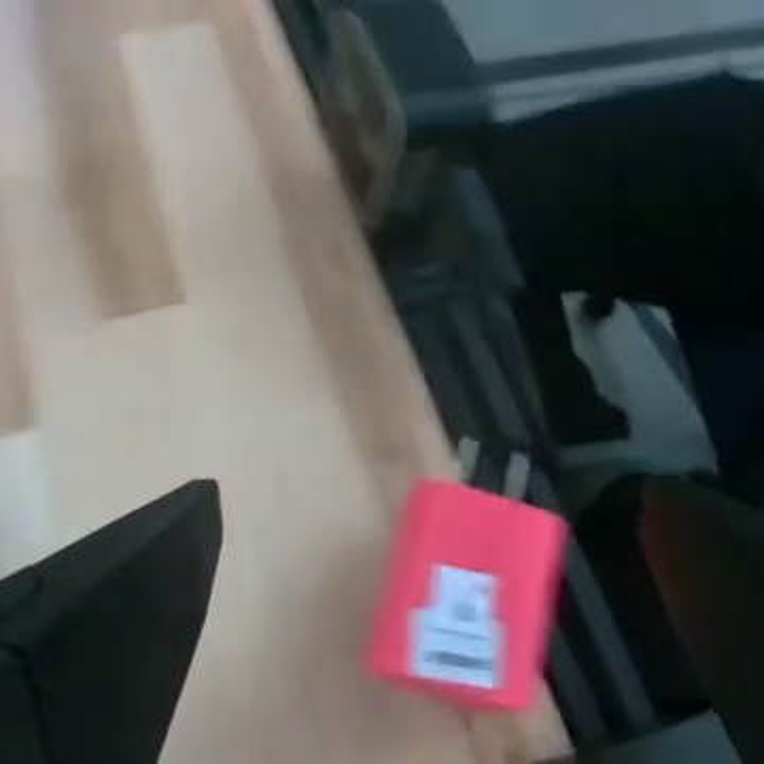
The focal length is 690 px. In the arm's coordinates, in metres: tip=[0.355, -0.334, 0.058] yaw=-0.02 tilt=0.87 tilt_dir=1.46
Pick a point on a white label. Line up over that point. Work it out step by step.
White label: pixel (463, 595)
Spot straight below the gripper: (407, 574)
Offset right in the picture ≈ 0.011 m
Offset up in the picture ≈ -0.004 m
Picture right, in the arm's axes = (cos(yaw), sin(yaw)) = (cos(-0.02), sin(-0.02)) = (1.000, -0.020)
Picture up, in the arm's axes = (-sin(yaw), cos(yaw)) = (0.020, 1.000)
Move = offset right · picture right + offset up · picture up = 0.011 · (1.000, -0.020) + (-0.004) · (0.020, 1.000) = (0.011, -0.004) m
Goal = tip + move = (0.355, -0.334) + (0.011, -0.004) = (0.366, -0.338) m
Length of the move = √(0.011² + (-0.004)²) = 0.012 m
Lined up before the move (within 0.02 m)? 0.012 < 0.02, so yes
